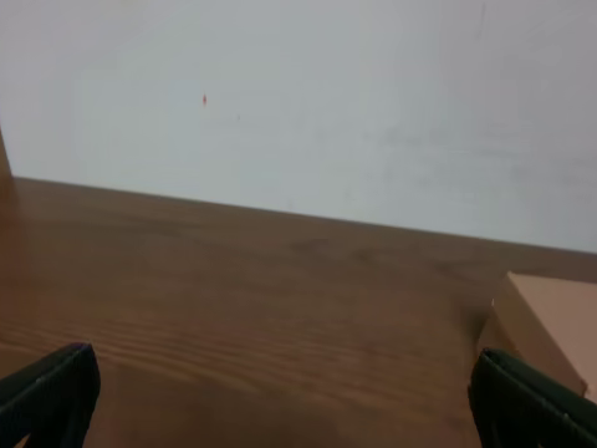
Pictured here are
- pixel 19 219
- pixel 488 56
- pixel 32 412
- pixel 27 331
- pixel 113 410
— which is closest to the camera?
pixel 32 412

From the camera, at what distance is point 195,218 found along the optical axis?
0.63 m

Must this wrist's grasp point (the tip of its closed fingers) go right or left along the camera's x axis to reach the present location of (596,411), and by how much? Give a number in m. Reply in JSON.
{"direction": "right", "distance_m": 0.054}

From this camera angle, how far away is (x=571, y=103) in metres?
0.55

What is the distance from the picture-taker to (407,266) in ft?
1.85

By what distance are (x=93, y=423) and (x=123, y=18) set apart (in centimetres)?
51.2

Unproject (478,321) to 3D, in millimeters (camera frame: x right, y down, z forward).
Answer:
(210, 114, 478)

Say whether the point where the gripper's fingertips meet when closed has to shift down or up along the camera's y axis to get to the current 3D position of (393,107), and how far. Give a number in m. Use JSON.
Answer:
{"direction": "up", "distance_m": 0.199}

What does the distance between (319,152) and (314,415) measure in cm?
38.5

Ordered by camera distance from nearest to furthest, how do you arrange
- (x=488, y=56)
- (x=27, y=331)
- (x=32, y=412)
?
(x=32, y=412), (x=27, y=331), (x=488, y=56)

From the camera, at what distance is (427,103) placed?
57.0 cm

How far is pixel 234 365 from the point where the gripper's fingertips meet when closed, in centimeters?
31.3

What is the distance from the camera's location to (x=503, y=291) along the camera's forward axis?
381 mm

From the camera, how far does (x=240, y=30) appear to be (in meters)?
0.55

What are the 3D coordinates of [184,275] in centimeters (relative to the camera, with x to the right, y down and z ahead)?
(-14.2, 6.4, 49.8)

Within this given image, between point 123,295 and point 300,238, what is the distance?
259 millimetres

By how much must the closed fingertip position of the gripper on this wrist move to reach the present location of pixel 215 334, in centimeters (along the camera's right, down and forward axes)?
(-8.2, 8.1, 32.3)

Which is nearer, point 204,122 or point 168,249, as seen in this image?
point 168,249

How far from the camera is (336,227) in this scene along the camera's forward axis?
64.6 cm

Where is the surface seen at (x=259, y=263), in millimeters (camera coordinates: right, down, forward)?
(-53, 52, 538)

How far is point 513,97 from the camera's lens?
0.56m

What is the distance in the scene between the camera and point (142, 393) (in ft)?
1.14

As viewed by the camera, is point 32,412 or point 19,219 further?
point 19,219

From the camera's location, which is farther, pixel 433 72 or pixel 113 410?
pixel 433 72

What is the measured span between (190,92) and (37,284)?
0.33m

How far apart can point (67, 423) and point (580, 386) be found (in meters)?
0.31

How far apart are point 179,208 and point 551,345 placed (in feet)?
1.73
